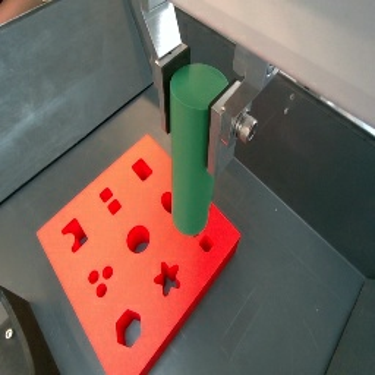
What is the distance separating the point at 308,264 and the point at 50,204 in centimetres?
47.3

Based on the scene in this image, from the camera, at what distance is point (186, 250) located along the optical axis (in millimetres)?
340

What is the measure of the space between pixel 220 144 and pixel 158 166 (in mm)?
298

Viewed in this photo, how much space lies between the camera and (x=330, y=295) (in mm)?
358

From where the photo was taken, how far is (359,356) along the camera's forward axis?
0.295 meters

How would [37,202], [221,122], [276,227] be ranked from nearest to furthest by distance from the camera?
[221,122], [276,227], [37,202]

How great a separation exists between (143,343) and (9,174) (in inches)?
14.37

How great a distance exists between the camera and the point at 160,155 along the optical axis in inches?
16.48

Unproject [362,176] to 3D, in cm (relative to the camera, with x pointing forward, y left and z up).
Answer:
(31.6, -25.0, 1.1)

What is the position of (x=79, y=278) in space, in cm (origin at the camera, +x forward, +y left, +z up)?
(32.4, 14.8, -9.8)

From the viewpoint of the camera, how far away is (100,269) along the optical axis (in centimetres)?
32.9

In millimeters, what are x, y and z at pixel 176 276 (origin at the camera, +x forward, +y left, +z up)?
(325, 10, -95)

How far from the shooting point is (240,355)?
0.324 m

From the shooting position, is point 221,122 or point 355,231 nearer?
point 221,122

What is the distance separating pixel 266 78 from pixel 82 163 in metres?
0.450

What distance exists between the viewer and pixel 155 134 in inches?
20.01

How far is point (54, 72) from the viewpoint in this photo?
0.476m

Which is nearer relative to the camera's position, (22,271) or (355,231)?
(355,231)

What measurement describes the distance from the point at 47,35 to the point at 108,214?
329mm

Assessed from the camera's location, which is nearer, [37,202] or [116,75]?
[37,202]

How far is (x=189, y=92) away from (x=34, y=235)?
16.14 inches

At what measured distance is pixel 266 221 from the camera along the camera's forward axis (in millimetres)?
414

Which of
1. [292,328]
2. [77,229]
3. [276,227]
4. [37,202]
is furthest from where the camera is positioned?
[37,202]
